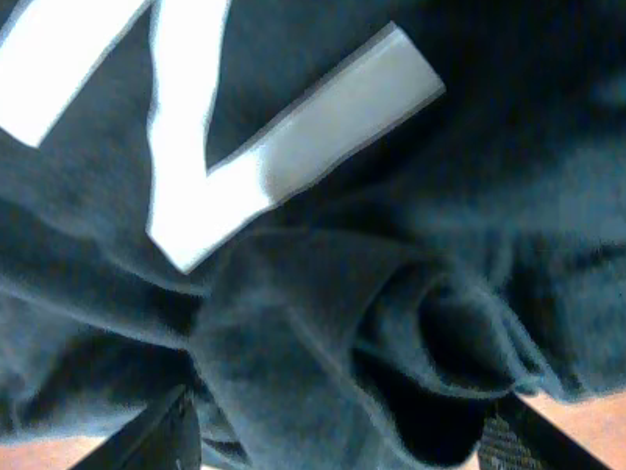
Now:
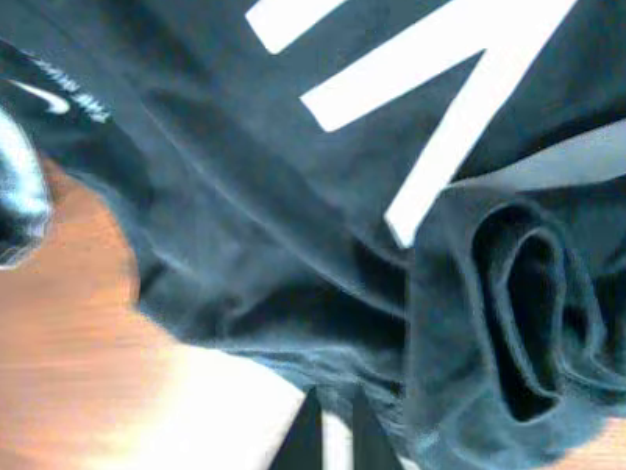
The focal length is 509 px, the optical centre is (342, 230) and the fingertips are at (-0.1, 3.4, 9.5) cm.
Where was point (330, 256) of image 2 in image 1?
[97, 302]
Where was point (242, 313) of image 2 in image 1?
[33, 393]
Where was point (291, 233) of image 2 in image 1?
[38, 287]
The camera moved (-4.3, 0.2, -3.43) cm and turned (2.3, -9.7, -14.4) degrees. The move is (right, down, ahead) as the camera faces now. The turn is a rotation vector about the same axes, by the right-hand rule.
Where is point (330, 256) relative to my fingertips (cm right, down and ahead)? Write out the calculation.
In image 1: (97, 302)
Lens distortion: small
Corrected for the turn = (97, 302) rotated by (-2.3, 9.7, 14.4) degrees = (183, 268)
Disparity in x = 183 - 330 = -147 px
Pixels from centre = 183 - 342 = -159 px
Depth = (focal length · move right - pixels from centre · move ahead) / disparity = (509 · (-4.3) - (-159) · (-3.43)) / (-147) = (-2188.7 - 545.37) / (-147) = -2734.07 / (-147) = 18.6 cm
Right of the camera = (x - centre x) · depth / focal length = (330 - 342) · 18.6 / 509 = -0.4 cm
Down from the camera = (y - centre y) · depth / focal length = (256 - 230) · 18.6 / 509 = 1.0 cm
Offset = (right, down, depth) - fingertips = (-0.4, 1.0, 18.6) - (-0.1, 3.4, 9.5) = (-0.3, -2.4, 9.1) cm
Between the fingers? no
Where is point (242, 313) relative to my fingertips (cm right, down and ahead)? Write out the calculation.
In image 1: (33, 393)
Lens distortion: small
Corrected for the turn = (33, 393) rotated by (-2.3, 9.7, 14.4) degrees = (108, 335)
Disparity in x = 108 - 242 = -134 px
Pixels from centre = 108 - 342 = -234 px
Depth = (focal length · move right - pixels from centre · move ahead) / disparity = (509 · (-4.3) - (-234) · (-3.43)) / (-134) = (-2188.7 - 802.62) / (-134) = -2991.32 / (-134) = 22.3 cm
Right of the camera = (x - centre x) · depth / focal length = (242 - 342) · 22.3 / 509 = -4.4 cm
Down from the camera = (y - centre y) · depth / focal length = (313 - 230) · 22.3 / 509 = 3.6 cm
Offset = (right, down, depth) - fingertips = (-4.4, 3.6, 22.3) - (-0.1, 3.4, 9.5) = (-4.3, 0.2, 12.8) cm
Between the fingers? no
